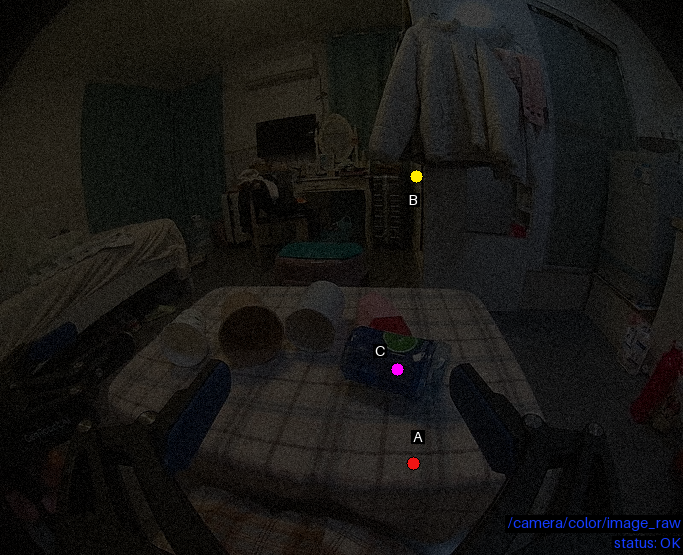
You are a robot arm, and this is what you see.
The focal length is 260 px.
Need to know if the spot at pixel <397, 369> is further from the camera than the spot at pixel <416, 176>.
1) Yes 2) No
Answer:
2
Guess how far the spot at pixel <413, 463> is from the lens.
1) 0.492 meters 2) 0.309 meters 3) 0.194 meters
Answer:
3
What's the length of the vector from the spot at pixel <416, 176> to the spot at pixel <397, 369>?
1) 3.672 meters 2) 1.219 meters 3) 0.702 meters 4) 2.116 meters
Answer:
4
